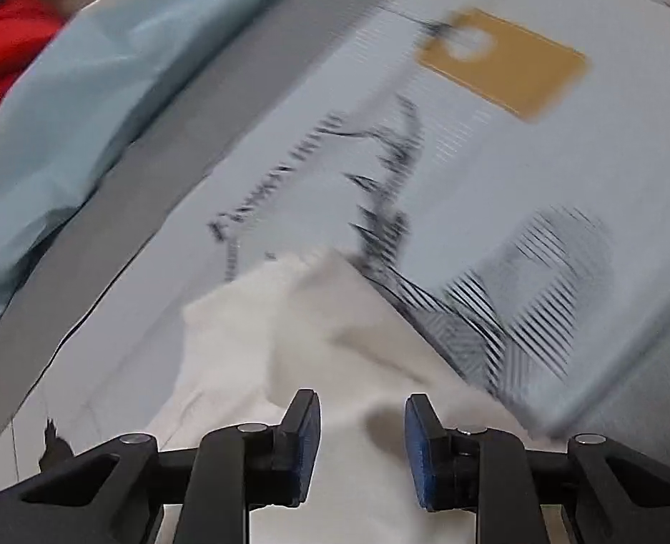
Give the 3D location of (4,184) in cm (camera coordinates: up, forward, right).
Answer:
(10.4, 54.1, -39.1)

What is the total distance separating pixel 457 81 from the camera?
0.312 m

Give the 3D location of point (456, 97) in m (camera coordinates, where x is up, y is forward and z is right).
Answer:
(0.106, 0.307, 0.073)

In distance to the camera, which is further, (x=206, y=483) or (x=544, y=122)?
(x=544, y=122)

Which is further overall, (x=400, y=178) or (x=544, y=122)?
(x=400, y=178)

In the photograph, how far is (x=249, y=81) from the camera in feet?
1.467

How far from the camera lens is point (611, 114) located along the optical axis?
0.243 m

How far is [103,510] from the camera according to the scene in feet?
0.212

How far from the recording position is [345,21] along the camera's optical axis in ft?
1.344

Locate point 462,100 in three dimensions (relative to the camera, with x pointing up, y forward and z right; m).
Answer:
(0.103, 0.304, 0.075)

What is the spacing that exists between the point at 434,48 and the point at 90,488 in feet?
1.112

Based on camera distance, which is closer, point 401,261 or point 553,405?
point 553,405

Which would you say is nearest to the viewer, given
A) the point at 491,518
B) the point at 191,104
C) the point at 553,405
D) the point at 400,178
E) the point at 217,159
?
the point at 491,518

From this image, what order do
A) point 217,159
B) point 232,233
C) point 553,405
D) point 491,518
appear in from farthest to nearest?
point 217,159 → point 232,233 → point 553,405 → point 491,518

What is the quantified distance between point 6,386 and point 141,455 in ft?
1.719

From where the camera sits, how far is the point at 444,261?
26.5 centimetres

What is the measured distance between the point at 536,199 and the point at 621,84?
85 mm

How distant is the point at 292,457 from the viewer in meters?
0.094

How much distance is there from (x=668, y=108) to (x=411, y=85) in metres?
0.165

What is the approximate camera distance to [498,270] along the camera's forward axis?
24.6cm

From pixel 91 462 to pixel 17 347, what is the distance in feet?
1.707

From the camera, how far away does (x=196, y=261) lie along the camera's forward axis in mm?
377

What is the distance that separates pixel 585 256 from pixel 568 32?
0.503ft
